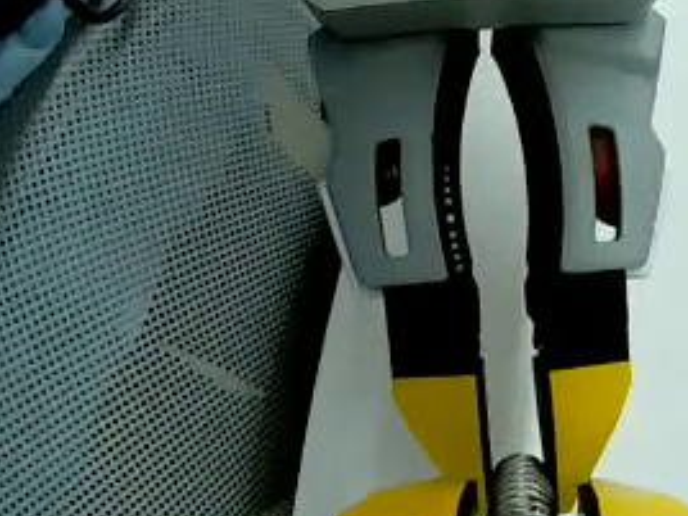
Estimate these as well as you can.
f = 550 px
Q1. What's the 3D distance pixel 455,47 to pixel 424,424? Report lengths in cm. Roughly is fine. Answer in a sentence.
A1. Between pixel 455,47 and pixel 424,424, the distance is 9 centimeters.

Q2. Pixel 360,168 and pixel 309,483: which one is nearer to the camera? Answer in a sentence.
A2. Comparing pixel 360,168 with pixel 309,483, the nearer to the camera is pixel 360,168.

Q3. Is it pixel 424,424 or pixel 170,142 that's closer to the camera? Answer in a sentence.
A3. Pixel 424,424 and pixel 170,142 differ in depth, and the closer of them is pixel 424,424.

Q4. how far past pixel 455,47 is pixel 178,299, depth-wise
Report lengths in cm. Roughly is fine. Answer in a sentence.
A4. The distance from the camera to pixel 178,299 exceeds that to pixel 455,47 by 12 centimeters.

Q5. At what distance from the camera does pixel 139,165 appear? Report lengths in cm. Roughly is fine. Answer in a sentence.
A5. In camera coordinates, pixel 139,165 has a depth of 23 centimeters.

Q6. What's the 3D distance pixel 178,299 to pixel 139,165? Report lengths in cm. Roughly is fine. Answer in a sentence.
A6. A straight line from pixel 178,299 to pixel 139,165 would be 6 centimeters long.

